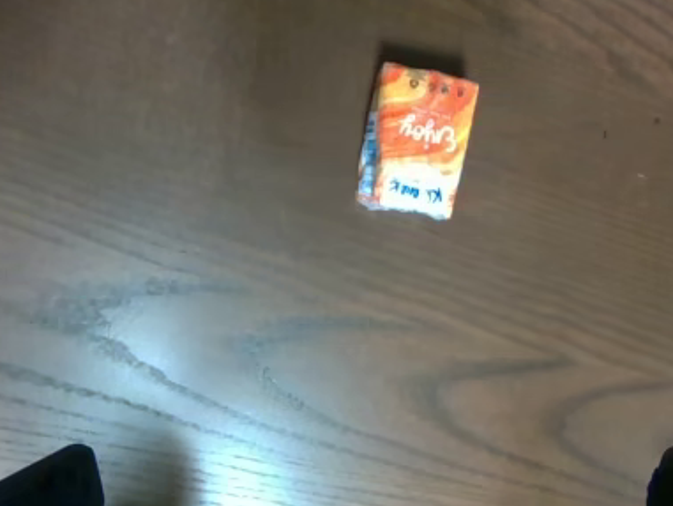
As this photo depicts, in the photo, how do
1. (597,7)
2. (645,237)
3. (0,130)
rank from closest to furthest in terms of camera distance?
(0,130)
(597,7)
(645,237)

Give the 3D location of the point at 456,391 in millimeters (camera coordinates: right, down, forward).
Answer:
(77, 88, 357)

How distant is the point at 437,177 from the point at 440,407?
0.15 meters

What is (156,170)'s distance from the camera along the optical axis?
31.4cm

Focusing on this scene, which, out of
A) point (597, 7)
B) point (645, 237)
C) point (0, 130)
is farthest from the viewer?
point (645, 237)

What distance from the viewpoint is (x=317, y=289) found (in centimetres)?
33.5

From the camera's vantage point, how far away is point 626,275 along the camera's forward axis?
14.40 inches

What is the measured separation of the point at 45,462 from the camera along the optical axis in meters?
0.09

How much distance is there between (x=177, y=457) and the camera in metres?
0.34

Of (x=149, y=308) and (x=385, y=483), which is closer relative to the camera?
(x=149, y=308)

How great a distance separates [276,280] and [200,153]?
0.265 ft

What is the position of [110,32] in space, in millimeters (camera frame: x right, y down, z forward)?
(-114, -112, 303)

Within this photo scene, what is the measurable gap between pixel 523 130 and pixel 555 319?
122 mm

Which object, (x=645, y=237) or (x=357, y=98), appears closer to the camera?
(x=357, y=98)

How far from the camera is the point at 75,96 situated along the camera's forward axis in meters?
0.30

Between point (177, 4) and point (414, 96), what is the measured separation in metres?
0.13

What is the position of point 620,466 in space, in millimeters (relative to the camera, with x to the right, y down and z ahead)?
(200, 150, 385)

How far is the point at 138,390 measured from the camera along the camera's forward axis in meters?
0.33

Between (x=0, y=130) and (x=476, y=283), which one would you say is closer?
(x=0, y=130)

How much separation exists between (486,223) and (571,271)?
6.7cm

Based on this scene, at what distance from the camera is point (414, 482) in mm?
361

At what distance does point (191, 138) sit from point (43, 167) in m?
0.08

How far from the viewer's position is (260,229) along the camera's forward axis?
1.070 ft
